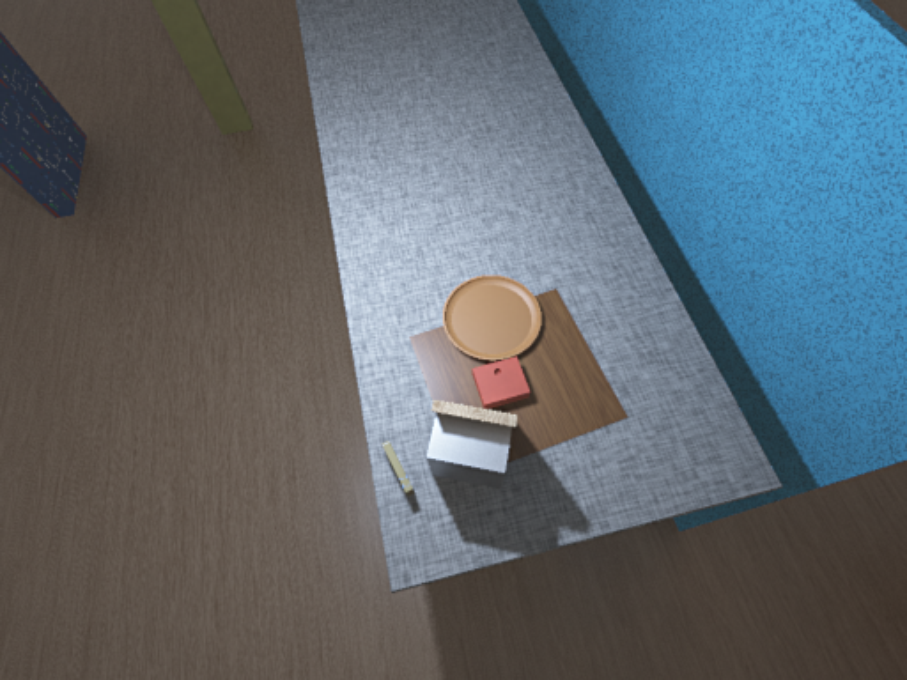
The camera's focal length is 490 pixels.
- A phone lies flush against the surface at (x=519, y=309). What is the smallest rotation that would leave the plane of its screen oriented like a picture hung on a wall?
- Around 88°
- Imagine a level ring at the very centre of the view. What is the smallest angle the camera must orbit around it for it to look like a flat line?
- Around 62°
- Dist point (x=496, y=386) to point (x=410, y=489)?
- Around 21.4 cm
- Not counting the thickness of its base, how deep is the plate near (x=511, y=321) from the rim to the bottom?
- Around 1.0 cm
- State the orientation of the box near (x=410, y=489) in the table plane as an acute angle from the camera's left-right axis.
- Around 61°
